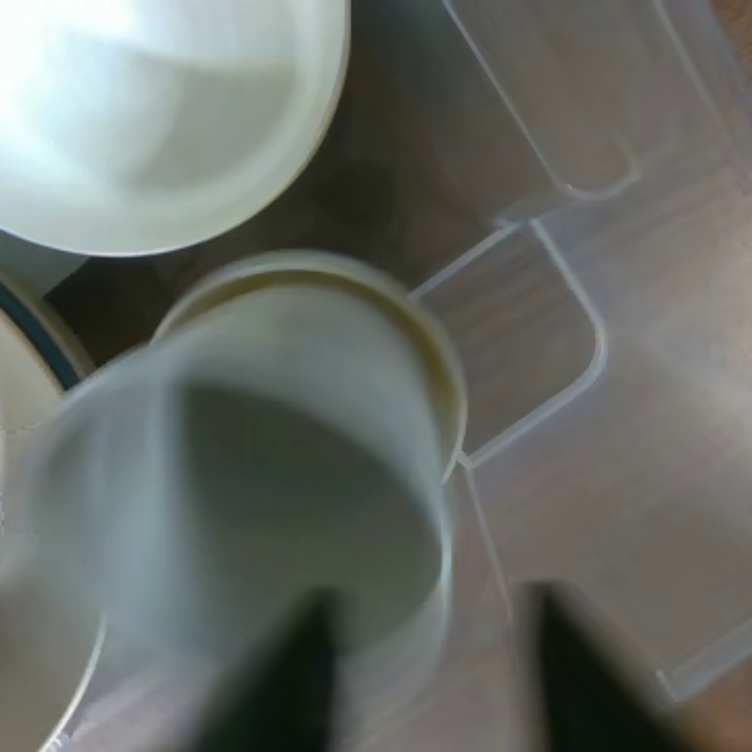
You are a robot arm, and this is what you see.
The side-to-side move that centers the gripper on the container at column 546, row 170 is 3.8 centimeters right.
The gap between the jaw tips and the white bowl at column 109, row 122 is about 18.2 centimeters.
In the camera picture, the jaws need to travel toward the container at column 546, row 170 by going up.
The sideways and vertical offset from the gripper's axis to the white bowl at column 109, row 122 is 9.9 centimeters left and 5.2 centimeters up.
